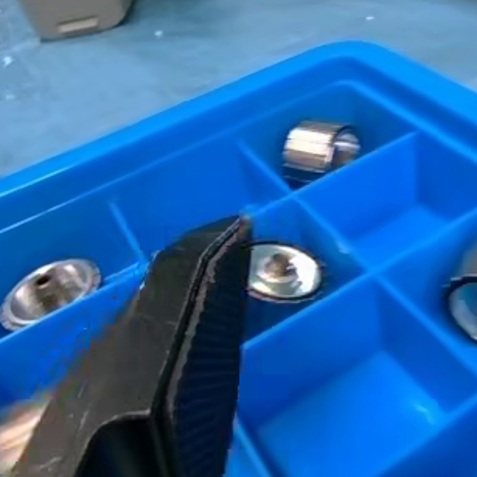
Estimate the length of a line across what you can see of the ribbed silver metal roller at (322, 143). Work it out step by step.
Real size ≈ 3.2 cm
Edge pixels: (283, 162), (353, 129)
Size in pixels = √((353 − 283)² + (162 − 129)²) = 77 px
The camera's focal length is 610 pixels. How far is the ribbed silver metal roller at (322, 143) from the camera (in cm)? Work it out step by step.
Distance = focal length × real size / size in pixels = 610 × 3.2 / 77 = 25.4 cm
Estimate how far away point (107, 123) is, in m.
0.37
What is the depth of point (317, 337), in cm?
17.9
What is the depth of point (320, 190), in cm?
22.3
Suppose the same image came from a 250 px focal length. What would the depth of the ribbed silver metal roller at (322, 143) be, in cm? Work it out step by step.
Distance = focal length × real size / size in pixels = 250 × 3.2 / 77 = 10.4 cm
